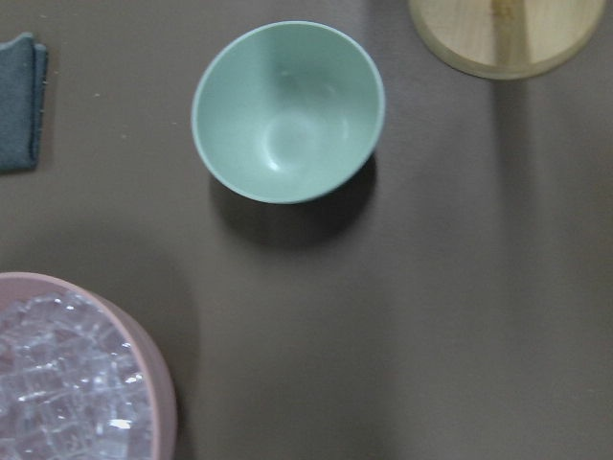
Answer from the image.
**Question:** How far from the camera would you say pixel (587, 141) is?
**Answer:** Around 33.1 cm.

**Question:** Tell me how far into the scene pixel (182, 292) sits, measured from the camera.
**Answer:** Roughly 35.4 cm from the viewpoint.

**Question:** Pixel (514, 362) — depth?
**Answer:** Roughly 31.2 cm.

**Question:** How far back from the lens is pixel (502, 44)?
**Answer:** About 34.4 cm.

